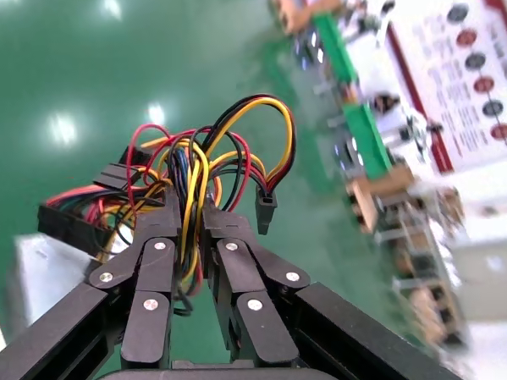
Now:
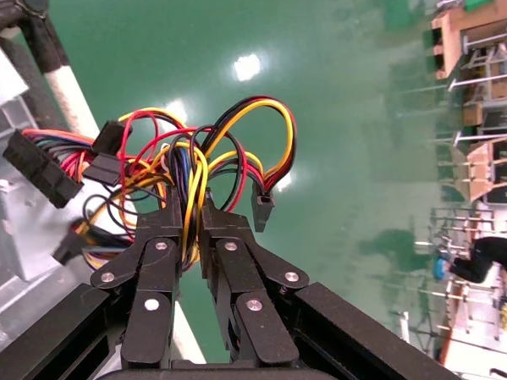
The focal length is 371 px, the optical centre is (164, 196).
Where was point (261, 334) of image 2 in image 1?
on the gripper
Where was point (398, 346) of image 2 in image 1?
on the gripper
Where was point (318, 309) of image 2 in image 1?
on the gripper
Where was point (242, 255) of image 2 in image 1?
on the gripper
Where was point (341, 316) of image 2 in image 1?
on the gripper
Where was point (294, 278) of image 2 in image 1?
on the gripper
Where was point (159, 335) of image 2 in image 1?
on the gripper
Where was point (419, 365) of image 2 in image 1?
on the gripper
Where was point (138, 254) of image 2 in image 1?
on the gripper
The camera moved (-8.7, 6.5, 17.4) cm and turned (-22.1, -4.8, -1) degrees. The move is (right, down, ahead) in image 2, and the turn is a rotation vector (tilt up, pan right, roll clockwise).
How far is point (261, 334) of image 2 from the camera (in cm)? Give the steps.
In image 1: it moves with the camera, so can't triangulate
Depth by eye ≈ 8.0 cm
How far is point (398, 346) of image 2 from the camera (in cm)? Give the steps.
In image 1: it moves with the camera, so can't triangulate
Depth by eye ≈ 7.7 cm
